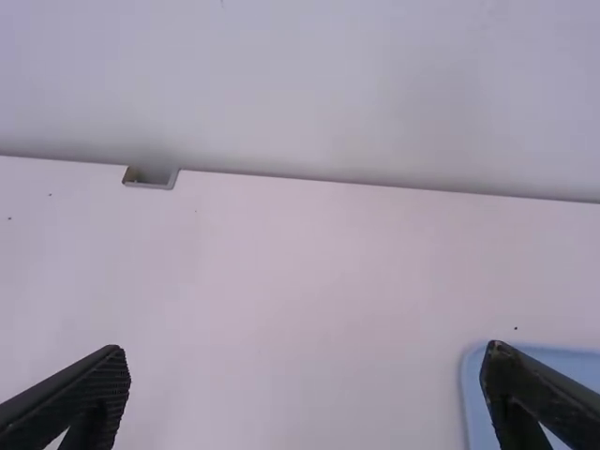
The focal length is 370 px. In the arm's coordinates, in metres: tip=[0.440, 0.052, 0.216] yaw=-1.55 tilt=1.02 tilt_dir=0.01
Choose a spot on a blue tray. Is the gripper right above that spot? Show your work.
Blue tray: at (577, 365)
Where the gripper would land: (301, 431)
Gap right in the picture: about 0.256 m
Gap up in the picture: about 0.052 m
Picture right, in the arm's axes = (cos(yaw), sin(yaw)) = (cos(-1.55), sin(-1.55)) = (0.021, -1.000)
Picture up, in the arm's axes = (-sin(yaw), cos(yaw)) = (1.000, 0.021)
Move = gap right * picture right + gap up * picture up = 0.256 * (0.021, -1.000) + 0.052 * (1.000, 0.021) = (0.057, -0.255) m
Target = tip + move = (0.440, 0.052) + (0.057, -0.255) = (0.497, -0.203) m
Length of the move = sqrt(0.057^2 + (-0.255)^2) = 0.261 m
Lined up (within 0.02 m)? 0.261 >= 0.02, so no
